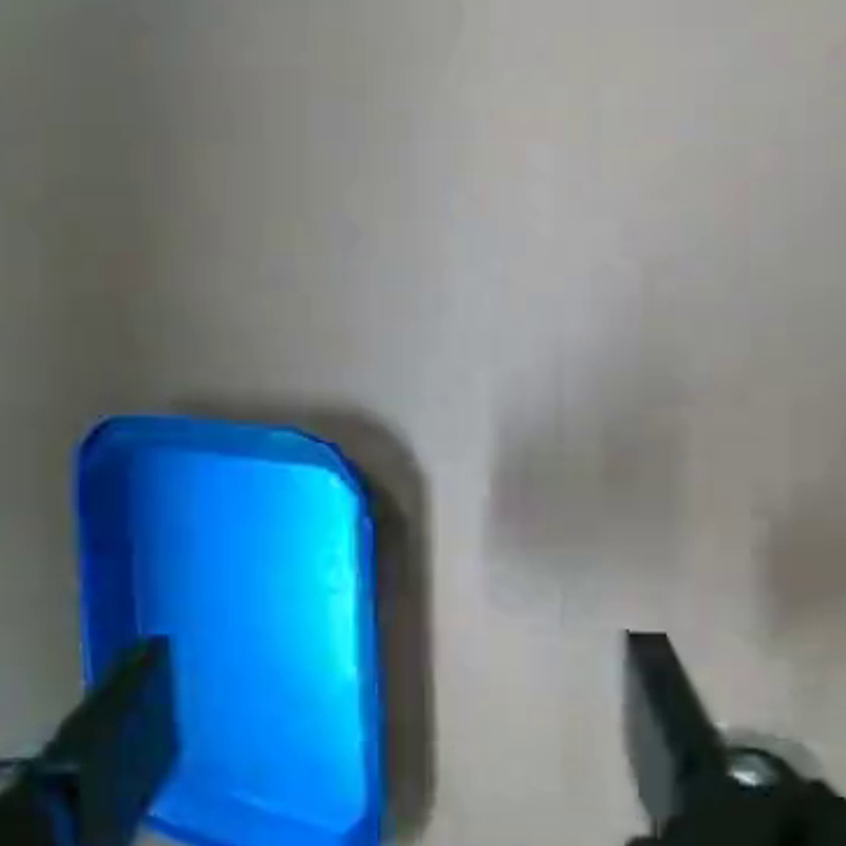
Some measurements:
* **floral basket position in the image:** can't see any floral basket
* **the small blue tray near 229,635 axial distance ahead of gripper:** 0.064 meters
